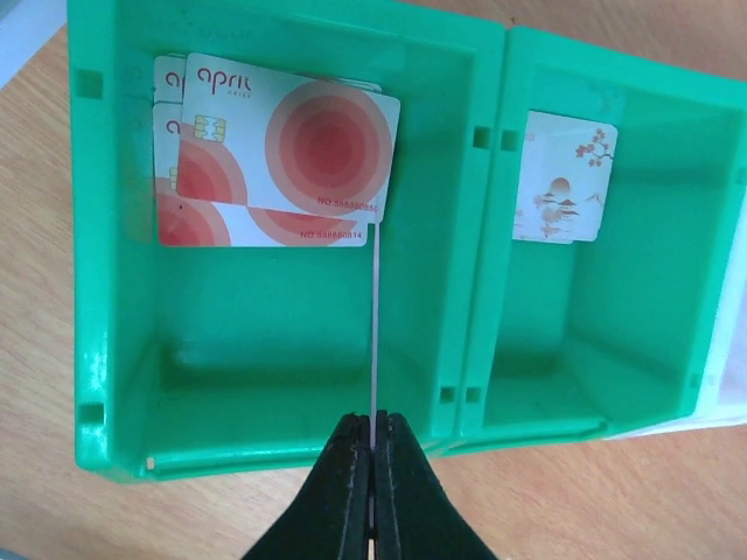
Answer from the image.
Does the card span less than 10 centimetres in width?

Yes.

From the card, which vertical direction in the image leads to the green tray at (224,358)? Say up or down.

Down.

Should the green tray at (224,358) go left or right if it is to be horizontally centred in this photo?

Right.

